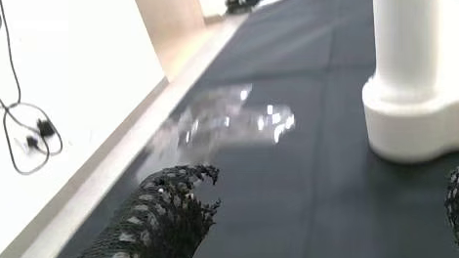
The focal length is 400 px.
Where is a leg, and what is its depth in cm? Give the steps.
Location: (404, 14)
Edges: (374, 15), (438, 15)
Span in pixels = 438 - 374 = 64 px
Real span ≈ 4.0 cm
Distance from the camera = focal length · real span / span in pixels = 400 · 4.0 / 64 = 25.0 cm
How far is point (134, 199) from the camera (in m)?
0.080
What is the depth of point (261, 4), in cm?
76.0
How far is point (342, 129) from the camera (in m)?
0.358
